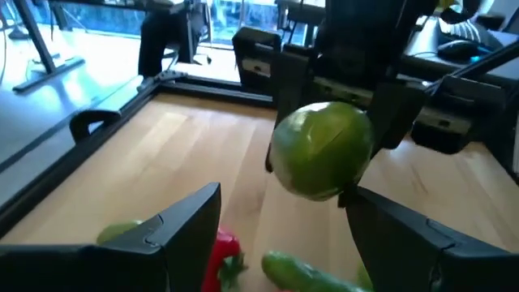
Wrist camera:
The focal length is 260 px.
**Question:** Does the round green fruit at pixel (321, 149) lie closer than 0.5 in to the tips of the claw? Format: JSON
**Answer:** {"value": false}

